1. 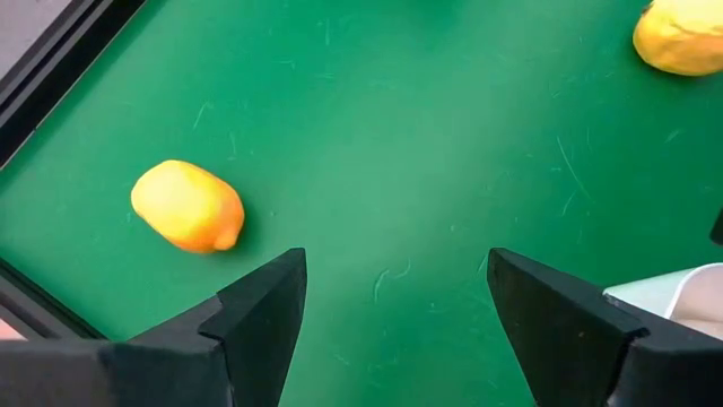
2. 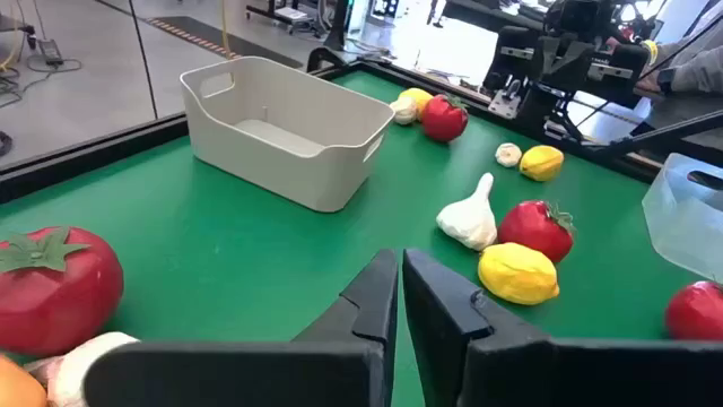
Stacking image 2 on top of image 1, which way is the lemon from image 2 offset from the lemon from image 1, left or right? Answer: right
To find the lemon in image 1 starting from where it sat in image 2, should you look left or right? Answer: left
